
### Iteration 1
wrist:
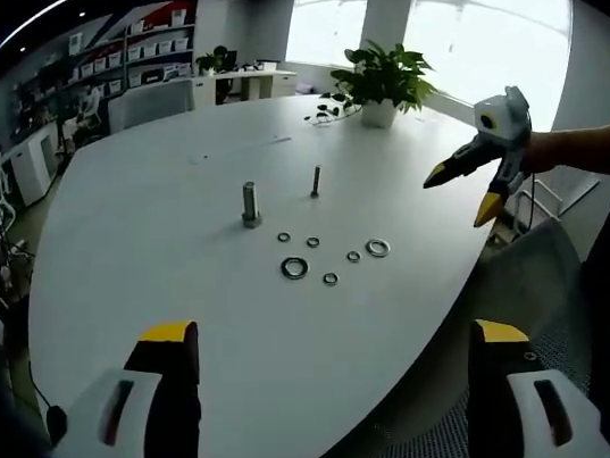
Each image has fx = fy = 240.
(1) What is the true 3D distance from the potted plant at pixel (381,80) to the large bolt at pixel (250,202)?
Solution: That's roughly 69.9 centimetres.
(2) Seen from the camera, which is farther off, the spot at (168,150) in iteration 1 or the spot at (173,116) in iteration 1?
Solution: I'd go with the spot at (173,116) in iteration 1.

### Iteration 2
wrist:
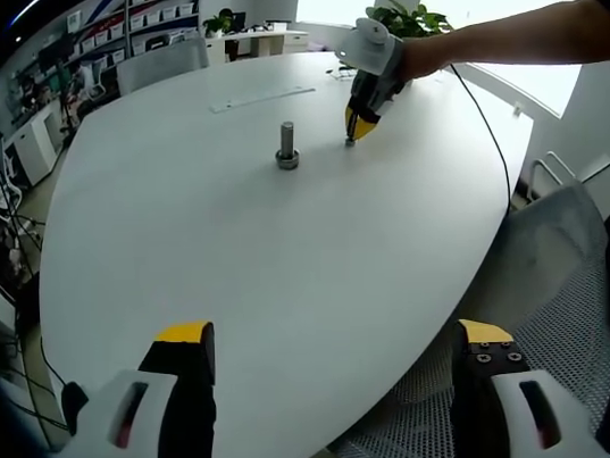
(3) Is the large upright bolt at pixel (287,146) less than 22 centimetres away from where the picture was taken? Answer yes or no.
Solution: No.
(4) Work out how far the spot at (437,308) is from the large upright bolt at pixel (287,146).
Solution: Somewhere around 27.5 centimetres.
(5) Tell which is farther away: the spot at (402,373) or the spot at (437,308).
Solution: Farther: the spot at (437,308)
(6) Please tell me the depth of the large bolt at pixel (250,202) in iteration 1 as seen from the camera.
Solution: About 33.6 centimetres.
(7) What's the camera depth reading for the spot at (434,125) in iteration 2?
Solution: Roughly 50.7 centimetres.
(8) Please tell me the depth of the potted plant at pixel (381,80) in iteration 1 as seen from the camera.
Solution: Its depth is about 70.1 centimetres.
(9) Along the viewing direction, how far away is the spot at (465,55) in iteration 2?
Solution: Roughly 20.4 centimetres from the viewpoint.
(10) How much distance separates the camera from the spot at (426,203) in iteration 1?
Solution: Its depth is about 44.8 centimetres.
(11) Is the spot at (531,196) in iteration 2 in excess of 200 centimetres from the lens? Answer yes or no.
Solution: No.
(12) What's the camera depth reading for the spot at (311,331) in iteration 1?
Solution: It's roughly 23.9 centimetres from the lens.
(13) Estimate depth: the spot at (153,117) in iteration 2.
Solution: Roughly 48.0 centimetres from the viewpoint.
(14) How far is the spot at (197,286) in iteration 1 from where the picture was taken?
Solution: About 26.9 centimetres.
